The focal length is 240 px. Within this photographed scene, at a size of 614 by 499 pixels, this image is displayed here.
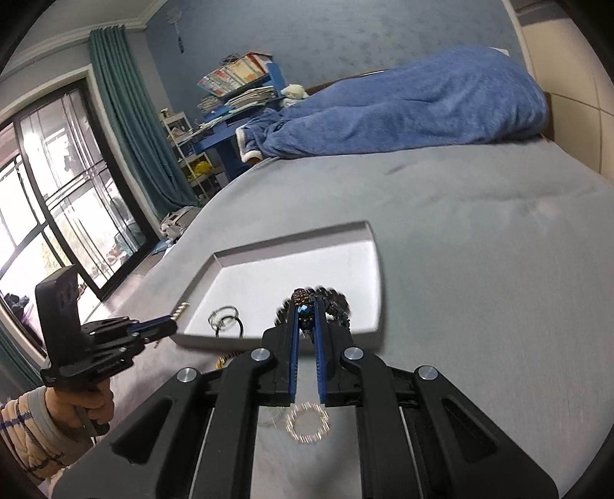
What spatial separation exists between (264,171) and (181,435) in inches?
38.55

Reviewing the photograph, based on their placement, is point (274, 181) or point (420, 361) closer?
point (420, 361)

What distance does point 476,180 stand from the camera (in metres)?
0.403

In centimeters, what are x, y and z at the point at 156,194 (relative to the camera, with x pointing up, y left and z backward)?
(50.6, 131.7, -175.7)

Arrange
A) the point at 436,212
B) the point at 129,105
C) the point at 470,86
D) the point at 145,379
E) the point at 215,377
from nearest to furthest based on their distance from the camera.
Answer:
the point at 215,377 < the point at 145,379 < the point at 436,212 < the point at 470,86 < the point at 129,105

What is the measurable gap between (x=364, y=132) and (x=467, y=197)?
0.598 meters

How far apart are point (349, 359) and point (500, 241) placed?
1.060 ft

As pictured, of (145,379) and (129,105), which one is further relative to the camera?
(129,105)

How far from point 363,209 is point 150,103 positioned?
7.559 feet

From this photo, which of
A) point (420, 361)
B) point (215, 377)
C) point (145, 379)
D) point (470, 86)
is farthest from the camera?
point (470, 86)

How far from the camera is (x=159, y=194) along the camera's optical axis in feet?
5.807

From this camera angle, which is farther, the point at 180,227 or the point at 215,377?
the point at 180,227

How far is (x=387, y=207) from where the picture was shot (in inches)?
16.98

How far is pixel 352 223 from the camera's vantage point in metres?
0.348

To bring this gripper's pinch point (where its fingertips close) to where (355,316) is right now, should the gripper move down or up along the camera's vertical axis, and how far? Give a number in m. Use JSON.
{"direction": "down", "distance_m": 0.036}

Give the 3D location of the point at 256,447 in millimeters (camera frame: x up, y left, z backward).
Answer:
(-180, 44, -158)

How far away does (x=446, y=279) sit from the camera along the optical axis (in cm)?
24.7

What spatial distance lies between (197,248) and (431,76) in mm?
1104

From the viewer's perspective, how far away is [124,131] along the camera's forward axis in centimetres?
138.4

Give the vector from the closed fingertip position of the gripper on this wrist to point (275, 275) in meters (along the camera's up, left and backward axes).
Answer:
(-0.001, 0.047, -0.237)

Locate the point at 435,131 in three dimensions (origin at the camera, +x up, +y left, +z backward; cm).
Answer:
(44.1, -48.0, -68.4)

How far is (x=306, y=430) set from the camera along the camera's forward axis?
0.164 m

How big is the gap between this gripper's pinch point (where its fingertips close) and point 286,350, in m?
0.047

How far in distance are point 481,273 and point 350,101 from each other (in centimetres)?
104.8

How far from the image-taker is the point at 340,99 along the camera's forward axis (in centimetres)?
99.5

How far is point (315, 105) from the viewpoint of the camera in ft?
3.655

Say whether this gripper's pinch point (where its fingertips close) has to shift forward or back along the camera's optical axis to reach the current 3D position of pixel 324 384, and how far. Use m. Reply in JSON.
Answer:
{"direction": "back", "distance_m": 0.063}
